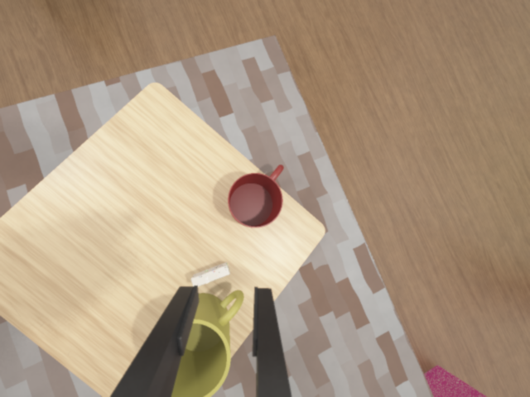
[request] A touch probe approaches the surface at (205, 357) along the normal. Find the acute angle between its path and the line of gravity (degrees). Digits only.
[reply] 90
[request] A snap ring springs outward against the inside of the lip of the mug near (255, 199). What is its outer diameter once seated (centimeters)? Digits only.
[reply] 7
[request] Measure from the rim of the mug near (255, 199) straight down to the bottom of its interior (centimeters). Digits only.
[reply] 6
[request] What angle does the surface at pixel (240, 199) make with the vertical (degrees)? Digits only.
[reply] 90
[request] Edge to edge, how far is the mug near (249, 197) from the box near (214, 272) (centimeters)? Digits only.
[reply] 6
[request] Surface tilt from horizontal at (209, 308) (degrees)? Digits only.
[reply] 90
